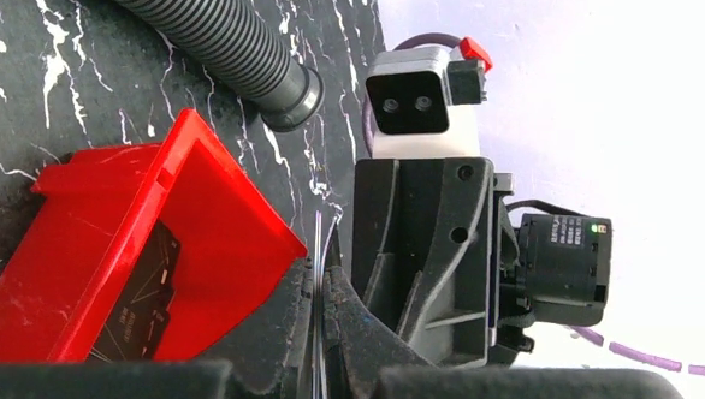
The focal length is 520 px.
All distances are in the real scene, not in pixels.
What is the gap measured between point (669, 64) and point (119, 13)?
0.547 m

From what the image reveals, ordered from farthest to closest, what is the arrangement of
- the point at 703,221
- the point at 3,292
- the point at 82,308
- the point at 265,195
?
the point at 703,221 > the point at 265,195 > the point at 3,292 > the point at 82,308

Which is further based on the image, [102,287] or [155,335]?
[155,335]

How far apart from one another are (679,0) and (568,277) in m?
0.395

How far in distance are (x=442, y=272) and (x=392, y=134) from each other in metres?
0.096

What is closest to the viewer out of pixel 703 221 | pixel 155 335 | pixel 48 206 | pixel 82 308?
pixel 82 308

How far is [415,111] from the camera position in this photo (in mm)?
282

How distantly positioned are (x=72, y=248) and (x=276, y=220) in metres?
0.101

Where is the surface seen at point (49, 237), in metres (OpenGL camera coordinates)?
(-0.127, -0.016, -0.210)

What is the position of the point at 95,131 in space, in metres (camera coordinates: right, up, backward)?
(-0.132, 0.035, -0.261)

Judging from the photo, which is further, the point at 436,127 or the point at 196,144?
the point at 436,127

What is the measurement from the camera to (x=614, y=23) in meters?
0.571

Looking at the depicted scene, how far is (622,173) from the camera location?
0.634 m

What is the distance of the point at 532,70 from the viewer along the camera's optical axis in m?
0.622

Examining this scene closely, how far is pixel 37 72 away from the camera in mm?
232

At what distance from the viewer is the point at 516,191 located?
0.692 meters

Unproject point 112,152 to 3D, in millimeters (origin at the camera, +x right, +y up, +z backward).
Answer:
(-110, 22, -232)

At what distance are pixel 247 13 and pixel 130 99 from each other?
84 millimetres

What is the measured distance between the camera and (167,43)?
0.309 m

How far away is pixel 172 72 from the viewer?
1.024 ft

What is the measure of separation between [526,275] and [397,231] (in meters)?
0.103

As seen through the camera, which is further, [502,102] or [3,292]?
[502,102]

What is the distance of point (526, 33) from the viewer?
60.8 cm
